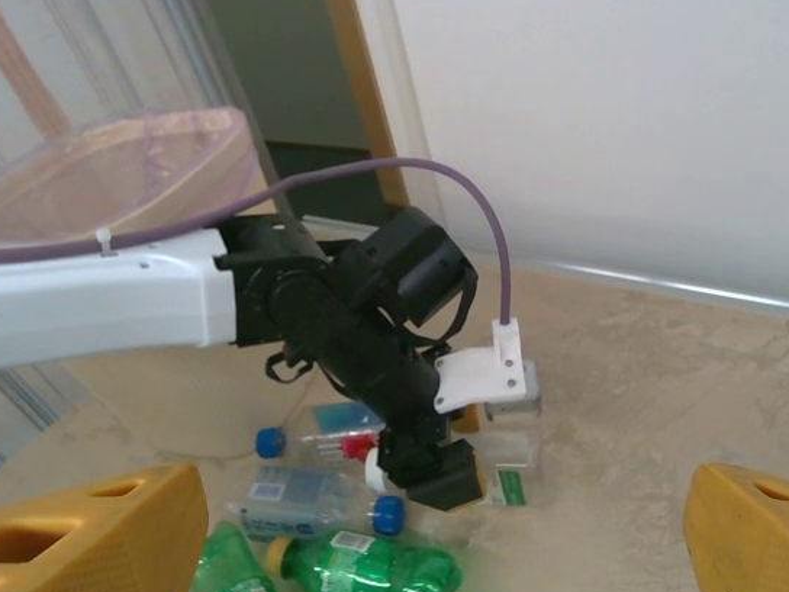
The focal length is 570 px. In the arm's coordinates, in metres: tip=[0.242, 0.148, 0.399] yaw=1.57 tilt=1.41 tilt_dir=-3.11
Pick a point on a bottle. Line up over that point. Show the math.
Bottle: pixel (401, 585)
Where the gripper would land: below the picture
Offset right in the picture ~ -0.099 m
Offset up in the picture ~ 0.151 m
Picture right, in the arm's axes = (cos(yaw), sin(yaw)) = (cos(1.57), sin(1.57)) = (0.001, 1.000)
Picture up, in the arm's axes = (-sin(yaw), cos(yaw)) = (-1.000, 0.001)
Move = offset right * picture right + offset up * picture up = -0.099 * (0.001, 1.000) + 0.151 * (-1.000, 0.001) = (-0.151, -0.099) m
Goal = tip + move = (0.242, 0.148) + (-0.151, -0.099) = (0.091, 0.049) m
Length of the move = sqrt((-0.151)**2 + (-0.099)**2) = 0.181 m
Lined up before the move (within 0.02 m)? 0.181 >= 0.02, so no
